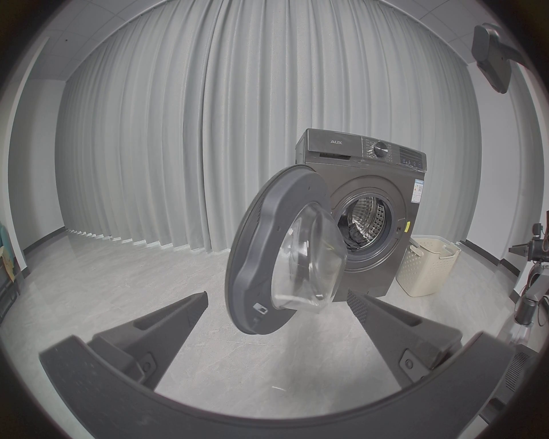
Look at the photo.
Looking through the camera, point (259, 222) is about 24 centimeters away.
The distance of point (385, 111) from point (146, 293) is about 213 centimeters.
Looking through the camera, point (361, 268) is about 65 centimeters away.
The distance from point (259, 222) to point (197, 280) is 91 centimeters.
Measured from the camera, point (146, 293) is 69 centimeters away.
Point (371, 229) appears at a camera distance of 73 centimeters.
